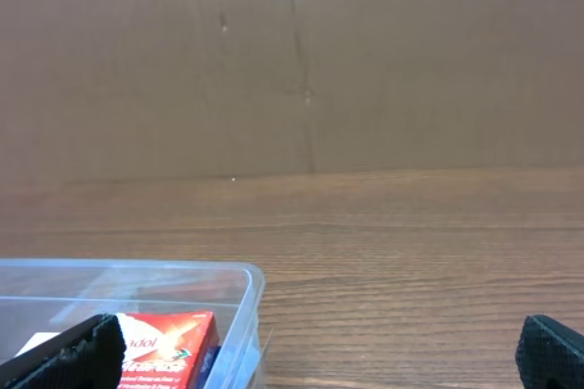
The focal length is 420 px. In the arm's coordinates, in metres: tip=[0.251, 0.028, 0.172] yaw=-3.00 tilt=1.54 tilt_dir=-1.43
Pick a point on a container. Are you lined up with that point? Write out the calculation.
Container: pixel (0, 299)
Where the gripper would land if lowered vertically: below the picture
Error right in the picture ≈ -0.263 m
Error up in the picture ≈ 0.182 m
Picture right, in the arm's axes = (cos(yaw), sin(yaw)) = (cos(-3.00), sin(-3.00)) = (-0.990, -0.141)
Picture up, in the arm's axes = (-sin(yaw), cos(yaw)) = (0.141, -0.990)
Move = error right × picture right + error up × picture up = -0.263 × (-0.990, -0.141) + 0.182 × (0.141, -0.990) = (0.286, -0.143) m
Target = tip + move = (0.251, 0.028) + (0.286, -0.143) = (0.537, -0.115) m
Distance to move = √(0.286² + (-0.143)²) = 0.320 m
Lined up (within 0.02 m)? 0.320 ≥ 0.02, so no
